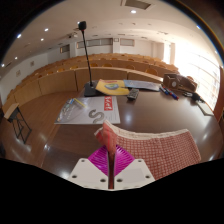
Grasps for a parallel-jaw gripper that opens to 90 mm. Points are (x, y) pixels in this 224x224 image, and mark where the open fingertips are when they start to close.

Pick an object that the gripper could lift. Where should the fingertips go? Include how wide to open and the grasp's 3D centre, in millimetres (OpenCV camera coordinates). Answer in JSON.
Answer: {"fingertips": [[128, 93], [139, 95]], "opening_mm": 70, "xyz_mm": [127, -102, 499]}

